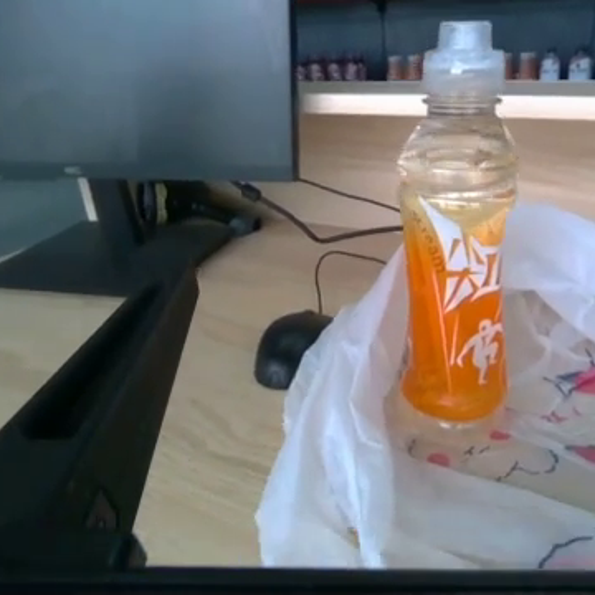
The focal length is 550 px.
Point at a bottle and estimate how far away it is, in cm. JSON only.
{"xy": [456, 164], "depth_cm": 27.6}
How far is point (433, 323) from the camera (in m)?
0.321
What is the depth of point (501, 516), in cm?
29.4
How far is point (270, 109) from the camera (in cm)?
53.7
